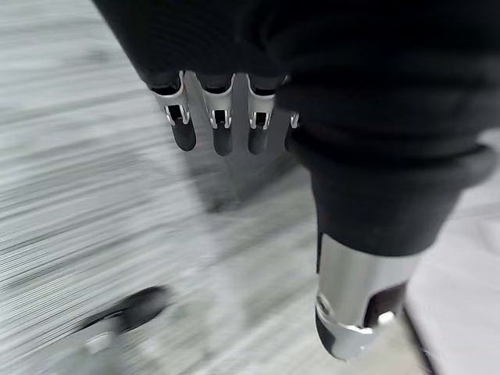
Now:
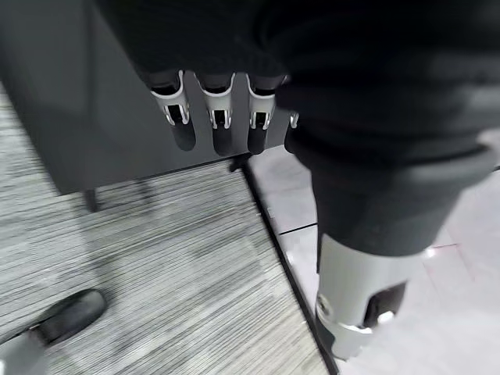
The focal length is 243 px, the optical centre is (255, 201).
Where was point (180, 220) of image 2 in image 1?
[281, 218]
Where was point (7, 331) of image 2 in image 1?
[173, 314]
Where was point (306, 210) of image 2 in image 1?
hidden
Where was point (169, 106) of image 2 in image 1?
on the gripper
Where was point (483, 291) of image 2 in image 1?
out of view
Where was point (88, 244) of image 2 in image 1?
[218, 243]
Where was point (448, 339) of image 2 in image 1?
out of view
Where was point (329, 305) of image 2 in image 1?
on the gripper
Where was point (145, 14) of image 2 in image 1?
on the gripper
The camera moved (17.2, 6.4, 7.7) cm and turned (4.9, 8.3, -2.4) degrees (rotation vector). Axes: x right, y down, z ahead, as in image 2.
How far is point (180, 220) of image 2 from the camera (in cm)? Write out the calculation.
Same point in image 1: (281, 218)
Lens distortion: small
With the camera's turn undone = (281, 218) rotated by (-4.9, -8.3, 2.4) degrees = (245, 239)
Shift in x = 245 - 180 = 65 px
Pixels from centre = 245 - 255 = -10 px
Depth = (focal length * move right - pixels from centre * move ahead) / shift = (243 * 17.2 - (-10) * 7.7) / 65 = (4179.6 - (-77)) / 65 = 4256.6 / 65 = 65.5 cm
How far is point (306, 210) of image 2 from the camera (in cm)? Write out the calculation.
Same point in image 1: hidden, so can't triangulate
Depth by eye ≈ 66.6 cm
